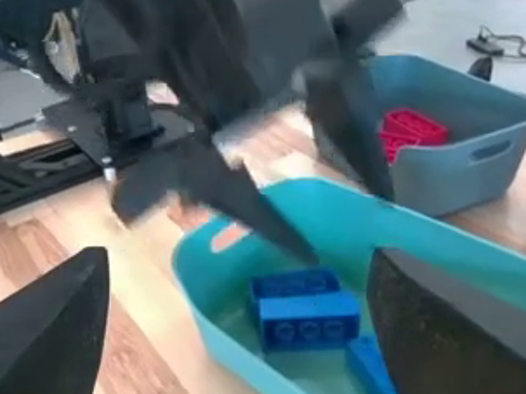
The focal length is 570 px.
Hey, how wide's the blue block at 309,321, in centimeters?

around 3.4 cm

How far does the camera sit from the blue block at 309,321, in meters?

around 0.366 m

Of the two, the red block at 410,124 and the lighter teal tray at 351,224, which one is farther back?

the red block

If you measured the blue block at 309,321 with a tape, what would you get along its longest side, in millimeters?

around 63 mm

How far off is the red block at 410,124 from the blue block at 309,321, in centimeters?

around 31.5 cm

